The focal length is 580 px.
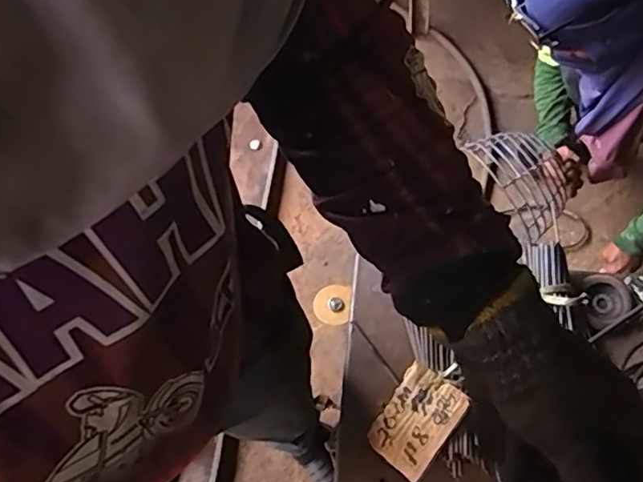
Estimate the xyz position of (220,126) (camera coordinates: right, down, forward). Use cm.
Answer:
(-4.2, -4.8, 26.7)

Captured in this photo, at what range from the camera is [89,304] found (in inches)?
9.87

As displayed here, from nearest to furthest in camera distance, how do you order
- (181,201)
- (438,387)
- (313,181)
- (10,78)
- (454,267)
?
1. (10,78)
2. (181,201)
3. (454,267)
4. (313,181)
5. (438,387)

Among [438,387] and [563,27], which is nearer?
[438,387]

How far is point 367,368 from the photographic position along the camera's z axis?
73.9 cm

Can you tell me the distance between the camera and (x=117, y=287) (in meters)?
0.25

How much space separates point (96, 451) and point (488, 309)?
20.7 centimetres

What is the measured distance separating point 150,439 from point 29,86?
193 millimetres

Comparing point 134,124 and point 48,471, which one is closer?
point 134,124

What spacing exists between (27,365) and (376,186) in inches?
7.46

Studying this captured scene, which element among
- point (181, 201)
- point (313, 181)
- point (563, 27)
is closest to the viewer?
point (181, 201)

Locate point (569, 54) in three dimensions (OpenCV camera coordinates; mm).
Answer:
(402, -300, 931)

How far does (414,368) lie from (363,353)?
8.7 centimetres

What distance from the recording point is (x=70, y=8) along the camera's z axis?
0.530ft

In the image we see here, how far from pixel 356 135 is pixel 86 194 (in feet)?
0.57

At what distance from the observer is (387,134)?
32.9 cm

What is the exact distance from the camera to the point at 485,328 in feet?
1.01

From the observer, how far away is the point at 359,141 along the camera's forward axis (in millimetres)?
331

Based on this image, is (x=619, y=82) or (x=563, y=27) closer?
(x=563, y=27)

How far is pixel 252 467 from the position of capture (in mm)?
1189

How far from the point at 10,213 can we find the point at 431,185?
21.0cm

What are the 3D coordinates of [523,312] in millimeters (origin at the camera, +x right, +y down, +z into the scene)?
(110, 39, 305)

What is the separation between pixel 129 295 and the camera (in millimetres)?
259
